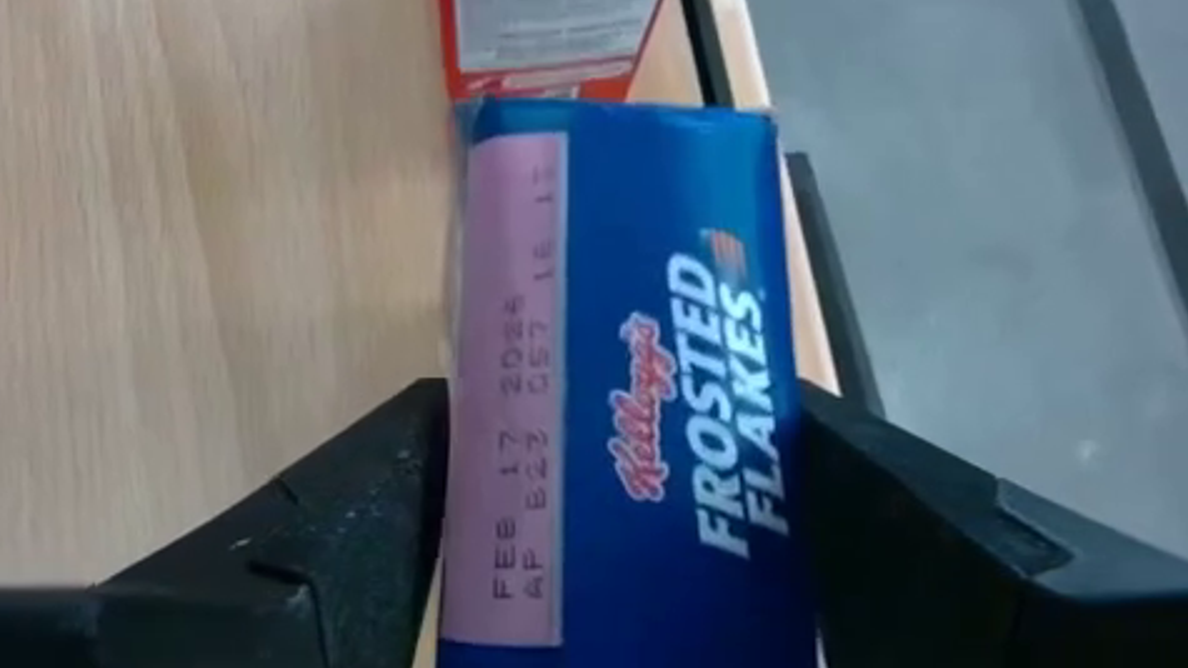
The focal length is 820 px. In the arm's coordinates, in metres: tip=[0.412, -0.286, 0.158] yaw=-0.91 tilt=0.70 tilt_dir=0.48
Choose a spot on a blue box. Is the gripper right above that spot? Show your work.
Blue box: pixel (616, 414)
Going straight down, the gripper lands at: (632, 420)
Gap right in the image ≈ -0.007 m
Gap up in the image ≈ -0.004 m
Image right, in the arm's axes = (cos(yaw), sin(yaw)) = (cos(-0.91), sin(-0.91)) = (0.614, -0.790)
Image up, in the arm's axes = (-sin(yaw), cos(yaw)) = (0.790, 0.614)
Move = gap right * image right + gap up * image up = -0.007 * (0.614, -0.790) + (-0.004) * (0.790, 0.614) = (-0.007, 0.003) m
Target = tip + move = (0.412, -0.286) + (-0.007, 0.003) = (0.405, -0.283) m
Length of the move = sqrt((-0.007)^2 + 0.003^2) = 0.008 m
Lined up (within 0.02 m)? 0.008 < 0.02, so yes
